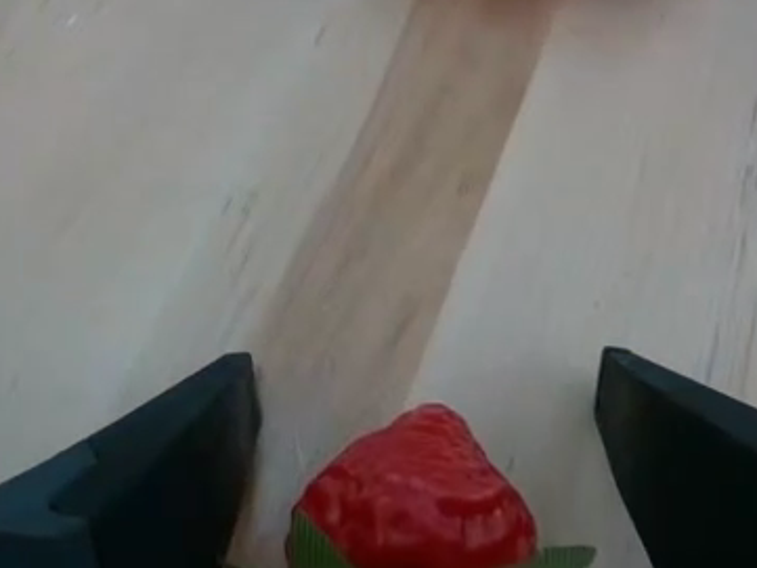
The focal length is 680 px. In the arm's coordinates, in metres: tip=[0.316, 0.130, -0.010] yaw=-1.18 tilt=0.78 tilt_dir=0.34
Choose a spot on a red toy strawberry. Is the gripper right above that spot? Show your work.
Red toy strawberry: pixel (414, 554)
Spot straight below the gripper: (419, 383)
Offset right in the image ≈ -0.006 m
Offset up in the image ≈ -0.027 m
Image right, in the arm's axes = (cos(yaw), sin(yaw)) = (cos(-1.18), sin(-1.18)) = (0.381, -0.925)
Image up, in the arm's axes = (-sin(yaw), cos(yaw)) = (0.925, 0.381)
Move = offset right * image right + offset up * image up = -0.006 * (0.381, -0.925) + (-0.027) * (0.925, 0.381) = (-0.027, -0.005) m
Target = tip + move = (0.316, 0.130) + (-0.027, -0.005) = (0.289, 0.125) m
Length of the move = sqrt((-0.027)^2 + (-0.005)^2) = 0.027 m
Lined up (within 0.02 m)? 0.027 >= 0.02, so no
